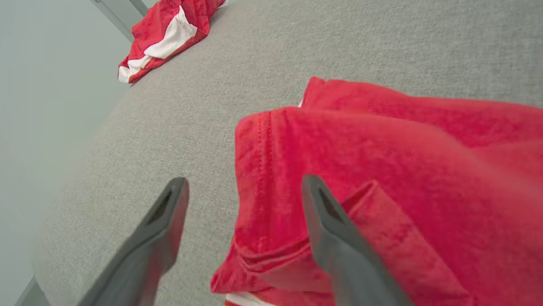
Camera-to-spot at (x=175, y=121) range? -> Close to 310 mm.
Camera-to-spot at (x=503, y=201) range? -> Close to 92 mm.
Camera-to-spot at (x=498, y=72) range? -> Close to 166 mm.
